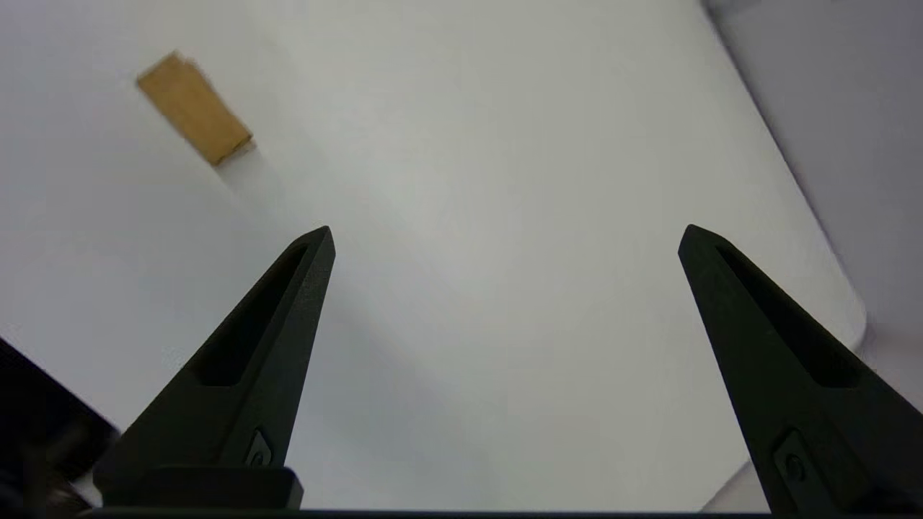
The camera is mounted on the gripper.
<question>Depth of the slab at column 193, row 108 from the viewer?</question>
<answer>Estimated at 11.2 inches.</answer>
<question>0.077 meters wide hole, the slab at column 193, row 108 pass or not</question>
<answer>yes</answer>
